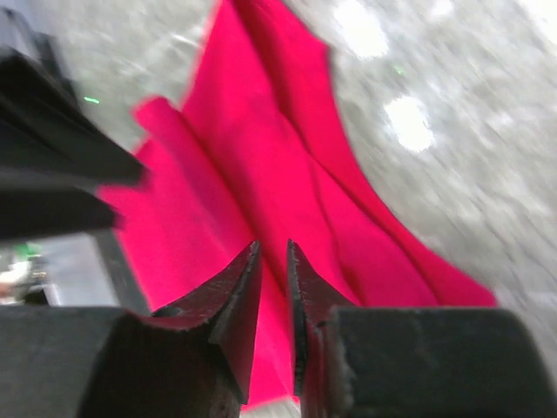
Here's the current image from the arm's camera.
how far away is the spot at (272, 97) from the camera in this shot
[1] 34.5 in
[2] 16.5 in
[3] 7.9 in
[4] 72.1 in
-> 3
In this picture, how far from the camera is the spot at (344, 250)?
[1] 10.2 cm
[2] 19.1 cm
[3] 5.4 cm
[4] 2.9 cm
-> 2
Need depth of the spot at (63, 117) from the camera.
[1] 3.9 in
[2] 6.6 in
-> 2
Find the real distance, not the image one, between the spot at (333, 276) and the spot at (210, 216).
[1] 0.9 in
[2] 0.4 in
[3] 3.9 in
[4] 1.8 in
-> 3
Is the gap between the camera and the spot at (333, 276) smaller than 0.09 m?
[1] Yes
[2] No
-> 2
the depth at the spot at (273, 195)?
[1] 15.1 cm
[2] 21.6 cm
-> 2
